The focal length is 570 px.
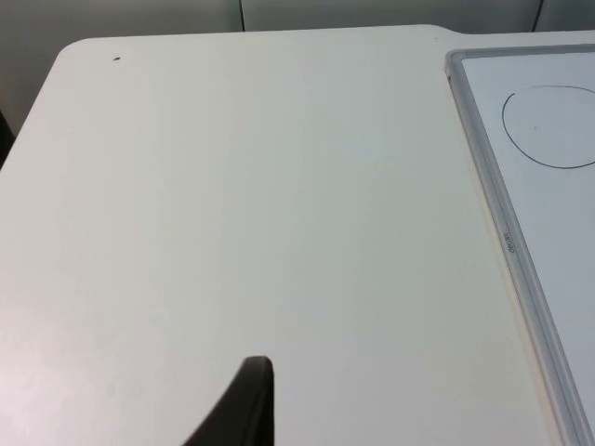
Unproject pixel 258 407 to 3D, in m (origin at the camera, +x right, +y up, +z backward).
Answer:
(-0.007, -0.027, -0.090)

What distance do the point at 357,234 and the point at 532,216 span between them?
0.155 meters

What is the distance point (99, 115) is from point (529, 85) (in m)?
0.478

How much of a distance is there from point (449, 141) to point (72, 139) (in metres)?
0.399

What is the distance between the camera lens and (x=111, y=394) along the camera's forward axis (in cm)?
41.9

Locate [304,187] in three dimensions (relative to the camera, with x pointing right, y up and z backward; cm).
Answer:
(0.3, 4.5, -55.4)

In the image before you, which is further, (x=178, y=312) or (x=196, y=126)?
(x=196, y=126)

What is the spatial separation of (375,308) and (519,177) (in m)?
0.204

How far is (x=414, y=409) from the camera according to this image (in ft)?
1.318

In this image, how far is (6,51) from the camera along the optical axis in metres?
0.844

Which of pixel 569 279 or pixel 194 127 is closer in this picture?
pixel 569 279

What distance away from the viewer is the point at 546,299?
0.453m

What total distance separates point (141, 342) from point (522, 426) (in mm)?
283

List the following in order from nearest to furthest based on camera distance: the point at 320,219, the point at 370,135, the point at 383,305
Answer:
the point at 383,305
the point at 320,219
the point at 370,135

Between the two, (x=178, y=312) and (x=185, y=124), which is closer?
(x=178, y=312)

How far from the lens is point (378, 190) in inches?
21.51

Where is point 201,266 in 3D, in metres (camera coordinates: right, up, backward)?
(-0.086, -0.029, -0.494)

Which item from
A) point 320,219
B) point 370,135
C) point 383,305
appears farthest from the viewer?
point 370,135

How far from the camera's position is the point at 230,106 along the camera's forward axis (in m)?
0.646

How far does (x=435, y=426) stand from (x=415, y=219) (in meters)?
0.192

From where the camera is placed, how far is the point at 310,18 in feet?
2.619

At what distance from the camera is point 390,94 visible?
0.647 meters

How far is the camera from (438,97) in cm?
63.9
